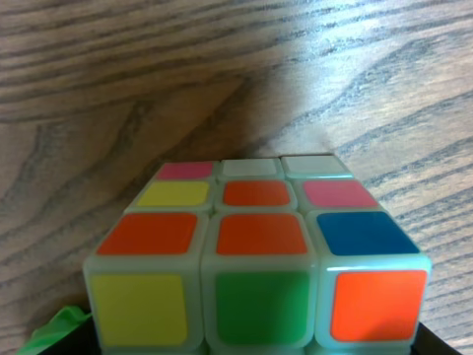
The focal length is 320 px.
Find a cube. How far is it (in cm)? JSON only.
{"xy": [142, 266], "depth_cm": 5.4}
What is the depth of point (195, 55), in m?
0.091
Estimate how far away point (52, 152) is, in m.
0.099
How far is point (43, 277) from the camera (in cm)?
11.4
